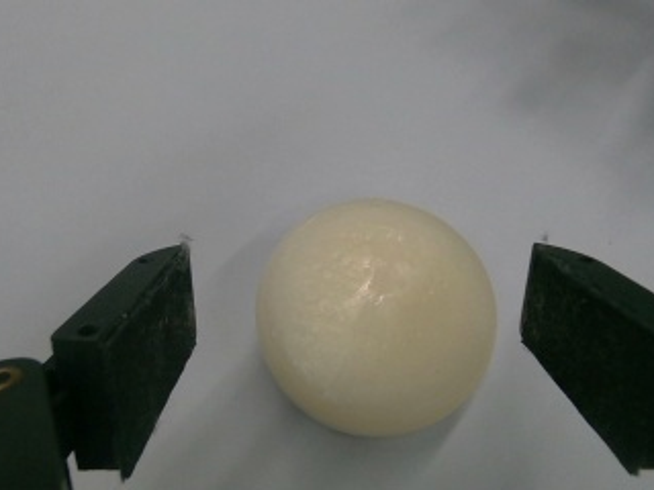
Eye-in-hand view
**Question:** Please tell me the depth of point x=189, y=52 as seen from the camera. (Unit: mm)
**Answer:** About 214 mm from the camera.

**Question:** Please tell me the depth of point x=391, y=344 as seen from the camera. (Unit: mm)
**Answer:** About 111 mm from the camera.

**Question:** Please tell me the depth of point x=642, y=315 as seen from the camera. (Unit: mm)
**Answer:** About 70 mm from the camera.

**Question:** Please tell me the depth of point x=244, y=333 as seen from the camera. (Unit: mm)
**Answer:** About 145 mm from the camera.

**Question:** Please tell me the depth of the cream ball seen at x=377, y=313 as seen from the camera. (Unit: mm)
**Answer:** About 114 mm from the camera.

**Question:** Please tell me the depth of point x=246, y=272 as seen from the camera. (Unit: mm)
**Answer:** About 156 mm from the camera.

